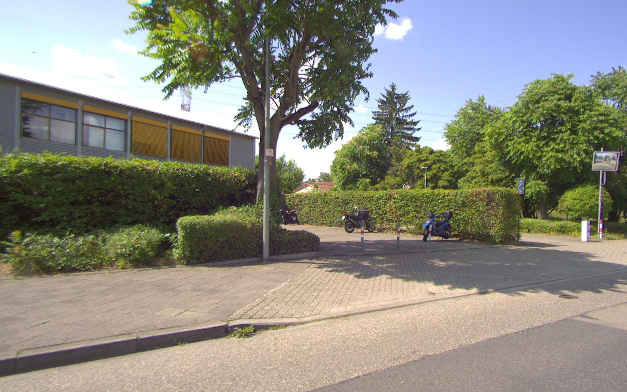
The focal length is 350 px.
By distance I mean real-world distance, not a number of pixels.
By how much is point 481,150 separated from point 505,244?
52.9 ft

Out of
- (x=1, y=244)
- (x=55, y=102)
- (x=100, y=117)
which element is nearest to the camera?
(x=1, y=244)

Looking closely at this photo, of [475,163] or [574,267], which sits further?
[475,163]

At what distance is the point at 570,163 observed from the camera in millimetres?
20351

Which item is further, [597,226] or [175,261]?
[597,226]

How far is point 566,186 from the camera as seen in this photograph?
19804 mm

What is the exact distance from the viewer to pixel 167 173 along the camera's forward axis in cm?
915

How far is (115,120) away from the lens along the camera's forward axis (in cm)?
2181

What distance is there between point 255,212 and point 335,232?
26.5 feet

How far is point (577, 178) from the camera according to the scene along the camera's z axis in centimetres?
2161

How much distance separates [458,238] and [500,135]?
11.4m

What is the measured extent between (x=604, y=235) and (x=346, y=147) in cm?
2143

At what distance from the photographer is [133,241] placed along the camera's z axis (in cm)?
751

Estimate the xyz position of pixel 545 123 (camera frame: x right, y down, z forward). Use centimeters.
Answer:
(1354, -404, 2039)

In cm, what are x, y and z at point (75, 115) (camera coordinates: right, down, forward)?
(-1336, -437, 1966)

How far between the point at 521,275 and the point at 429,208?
8.93m

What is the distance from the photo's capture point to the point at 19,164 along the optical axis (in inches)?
313

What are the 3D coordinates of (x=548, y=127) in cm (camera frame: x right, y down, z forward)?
(1359, -380, 2021)

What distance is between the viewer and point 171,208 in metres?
10.8

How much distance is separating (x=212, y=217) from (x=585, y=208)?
19919 millimetres

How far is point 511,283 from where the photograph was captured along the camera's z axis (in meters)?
7.13

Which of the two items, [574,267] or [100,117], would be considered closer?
[574,267]

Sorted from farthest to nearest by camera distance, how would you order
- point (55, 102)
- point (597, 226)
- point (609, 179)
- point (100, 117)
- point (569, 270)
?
point (609, 179) → point (100, 117) → point (55, 102) → point (597, 226) → point (569, 270)
